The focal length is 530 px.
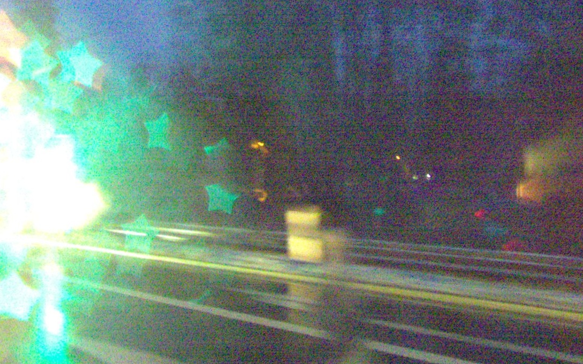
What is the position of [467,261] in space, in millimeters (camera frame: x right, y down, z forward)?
(3653, 1610, 11509)

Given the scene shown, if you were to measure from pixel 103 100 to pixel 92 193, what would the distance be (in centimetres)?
4471

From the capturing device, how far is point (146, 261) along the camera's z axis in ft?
35.3

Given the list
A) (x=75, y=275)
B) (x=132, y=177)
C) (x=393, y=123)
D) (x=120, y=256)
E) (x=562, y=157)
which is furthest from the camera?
(x=393, y=123)

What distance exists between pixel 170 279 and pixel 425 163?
3173 centimetres

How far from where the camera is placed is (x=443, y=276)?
9.04 metres

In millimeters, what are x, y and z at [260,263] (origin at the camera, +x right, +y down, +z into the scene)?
(-564, 1414, 9459)

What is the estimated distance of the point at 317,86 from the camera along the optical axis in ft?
142

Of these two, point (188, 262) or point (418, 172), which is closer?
point (188, 262)

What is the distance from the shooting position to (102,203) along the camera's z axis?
2873 centimetres

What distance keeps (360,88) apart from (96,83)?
129 ft

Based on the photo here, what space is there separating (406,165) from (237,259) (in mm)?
40848

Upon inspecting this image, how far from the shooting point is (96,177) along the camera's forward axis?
1338 inches

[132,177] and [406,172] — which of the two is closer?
[132,177]

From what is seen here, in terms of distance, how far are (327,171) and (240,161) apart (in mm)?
11453

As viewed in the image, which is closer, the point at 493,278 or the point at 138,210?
the point at 493,278

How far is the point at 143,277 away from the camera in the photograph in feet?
103

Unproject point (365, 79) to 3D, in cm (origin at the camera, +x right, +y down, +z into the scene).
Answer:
(540, -738, 4024)

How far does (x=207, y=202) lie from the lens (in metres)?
28.9

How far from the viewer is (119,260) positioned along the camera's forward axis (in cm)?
1147

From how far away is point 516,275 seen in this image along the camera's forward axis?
10872mm

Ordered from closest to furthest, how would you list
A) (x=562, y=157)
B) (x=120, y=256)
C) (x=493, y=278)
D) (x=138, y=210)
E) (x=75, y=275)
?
(x=493, y=278)
(x=120, y=256)
(x=75, y=275)
(x=138, y=210)
(x=562, y=157)

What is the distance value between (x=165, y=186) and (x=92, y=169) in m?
6.63
